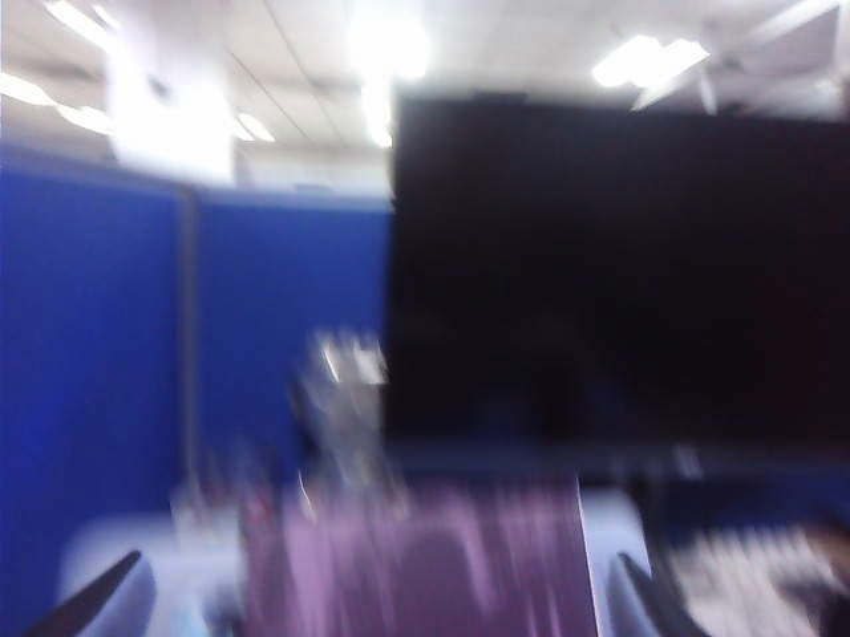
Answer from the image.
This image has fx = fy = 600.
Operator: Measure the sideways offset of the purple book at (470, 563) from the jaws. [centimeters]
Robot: right by 2.2 cm
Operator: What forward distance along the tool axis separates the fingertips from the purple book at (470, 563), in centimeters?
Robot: 10.6 cm
